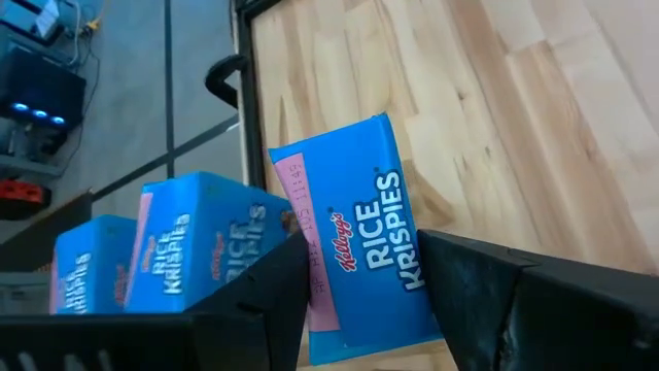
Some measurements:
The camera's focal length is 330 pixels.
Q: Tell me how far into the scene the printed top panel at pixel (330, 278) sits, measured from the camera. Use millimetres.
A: About 104 mm
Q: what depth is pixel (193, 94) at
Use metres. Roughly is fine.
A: About 2.26 m
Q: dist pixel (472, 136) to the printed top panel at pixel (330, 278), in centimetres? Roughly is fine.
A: About 34 cm
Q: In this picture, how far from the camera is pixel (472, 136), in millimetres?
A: About 387 mm
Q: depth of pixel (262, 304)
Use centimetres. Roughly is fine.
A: About 6 cm
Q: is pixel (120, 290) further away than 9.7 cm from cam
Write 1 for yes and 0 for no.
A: 1
